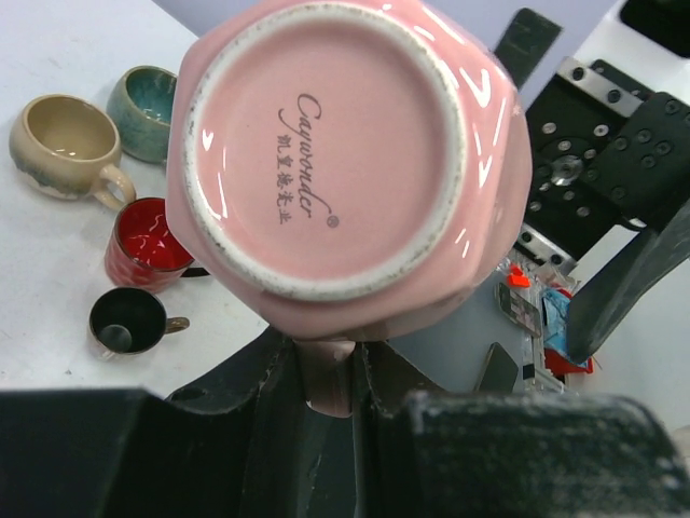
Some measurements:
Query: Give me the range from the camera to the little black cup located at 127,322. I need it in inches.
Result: about 17.6 inches
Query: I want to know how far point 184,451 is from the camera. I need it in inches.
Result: about 1.2 inches
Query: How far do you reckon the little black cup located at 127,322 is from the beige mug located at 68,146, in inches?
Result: about 8.7 inches
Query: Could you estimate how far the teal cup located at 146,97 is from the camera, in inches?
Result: about 21.6 inches
